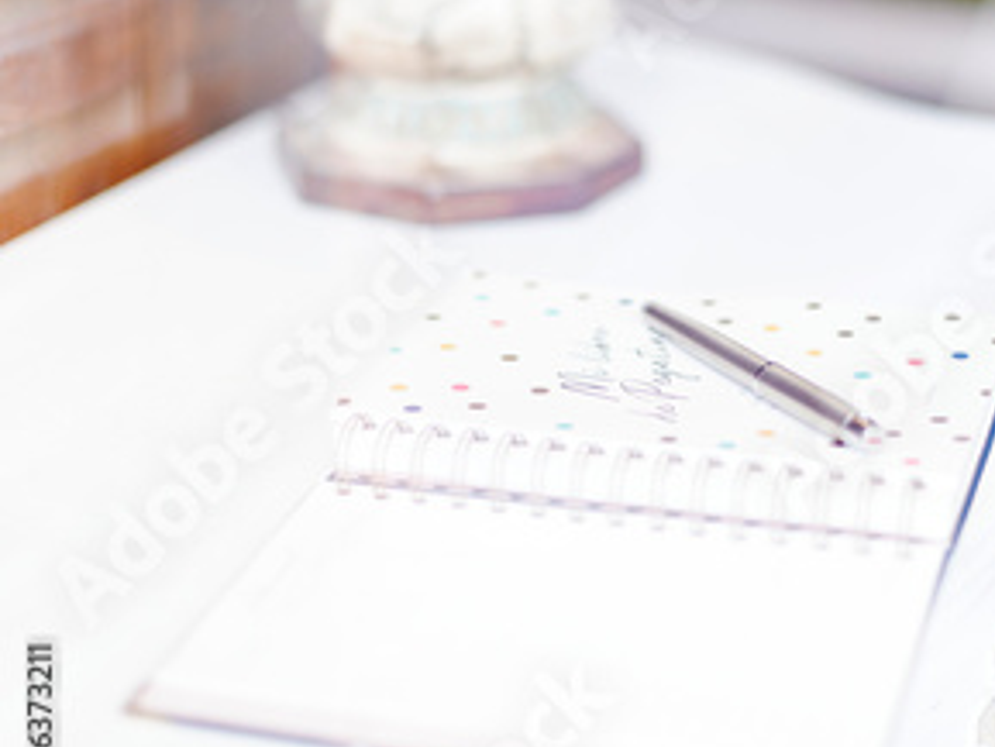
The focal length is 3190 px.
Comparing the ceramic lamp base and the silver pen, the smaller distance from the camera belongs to the silver pen.
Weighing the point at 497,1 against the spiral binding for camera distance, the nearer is the spiral binding.
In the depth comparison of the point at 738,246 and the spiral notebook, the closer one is the spiral notebook.
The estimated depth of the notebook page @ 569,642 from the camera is 881 mm.
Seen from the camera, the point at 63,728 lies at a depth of 858 mm.
